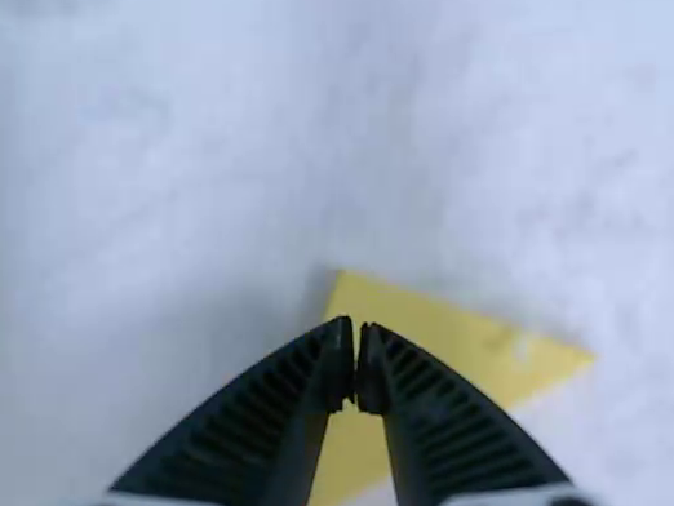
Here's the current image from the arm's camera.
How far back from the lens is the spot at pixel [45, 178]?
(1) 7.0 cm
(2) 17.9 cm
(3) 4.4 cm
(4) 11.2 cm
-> (2)
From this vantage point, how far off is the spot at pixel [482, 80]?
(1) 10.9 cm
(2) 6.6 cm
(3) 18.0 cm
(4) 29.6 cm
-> (3)
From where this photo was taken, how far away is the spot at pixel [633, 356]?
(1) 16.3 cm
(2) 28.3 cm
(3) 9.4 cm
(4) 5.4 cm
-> (1)
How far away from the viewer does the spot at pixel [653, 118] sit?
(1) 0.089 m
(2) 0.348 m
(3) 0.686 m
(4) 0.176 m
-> (4)
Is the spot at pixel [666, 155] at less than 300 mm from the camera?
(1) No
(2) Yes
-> (2)
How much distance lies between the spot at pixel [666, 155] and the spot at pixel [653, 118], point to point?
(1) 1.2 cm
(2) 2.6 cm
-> (1)
